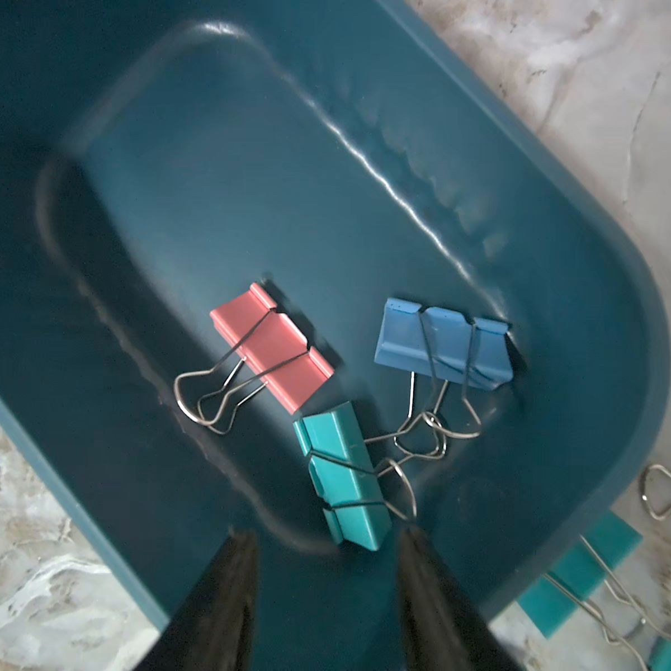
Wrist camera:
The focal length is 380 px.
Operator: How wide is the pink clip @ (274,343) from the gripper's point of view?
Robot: 2.5 cm
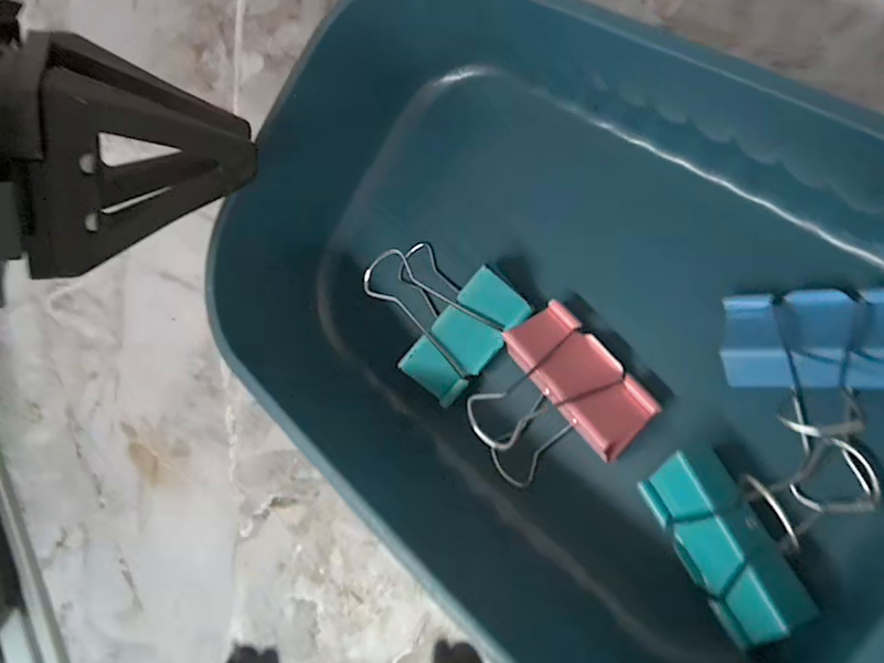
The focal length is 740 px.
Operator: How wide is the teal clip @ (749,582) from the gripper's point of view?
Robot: 2.5 cm
